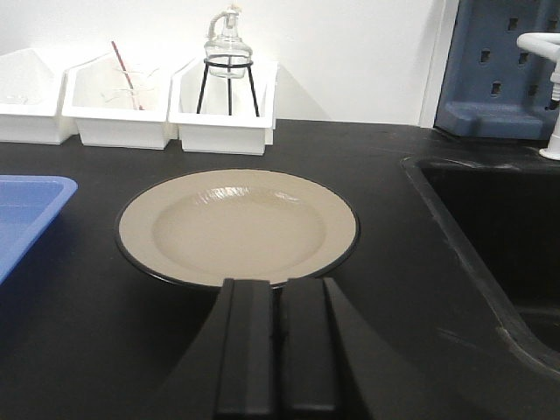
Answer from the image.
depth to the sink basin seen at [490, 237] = 70cm.
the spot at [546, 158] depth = 70cm.
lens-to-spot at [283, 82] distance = 83cm.
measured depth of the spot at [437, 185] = 65cm.
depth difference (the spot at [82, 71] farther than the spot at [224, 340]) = 58cm.
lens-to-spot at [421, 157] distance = 69cm.
